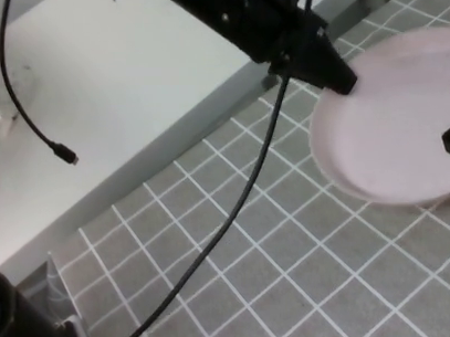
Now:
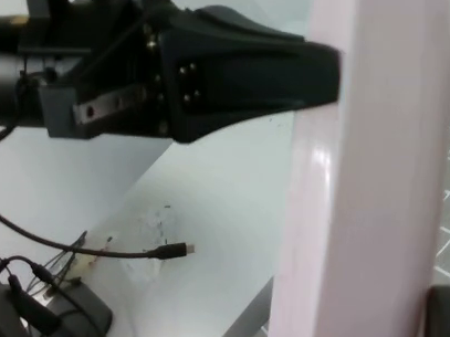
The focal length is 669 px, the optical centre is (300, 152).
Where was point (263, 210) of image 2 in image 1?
[133, 89]
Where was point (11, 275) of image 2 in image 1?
out of view
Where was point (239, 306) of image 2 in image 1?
[90, 182]
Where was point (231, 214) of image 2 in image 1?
[97, 88]
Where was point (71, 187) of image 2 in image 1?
out of view
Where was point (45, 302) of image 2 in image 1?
out of view
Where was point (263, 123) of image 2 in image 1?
out of view
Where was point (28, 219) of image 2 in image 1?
out of view
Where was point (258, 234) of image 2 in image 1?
[123, 113]
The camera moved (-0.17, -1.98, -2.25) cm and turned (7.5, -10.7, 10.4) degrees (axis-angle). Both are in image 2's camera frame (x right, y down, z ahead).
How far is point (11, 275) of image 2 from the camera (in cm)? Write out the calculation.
In image 1: out of view, so can't triangulate
Depth: about 109.2 cm
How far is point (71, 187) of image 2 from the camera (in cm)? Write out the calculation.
In image 1: out of view, so can't triangulate
Depth: about 142.3 cm
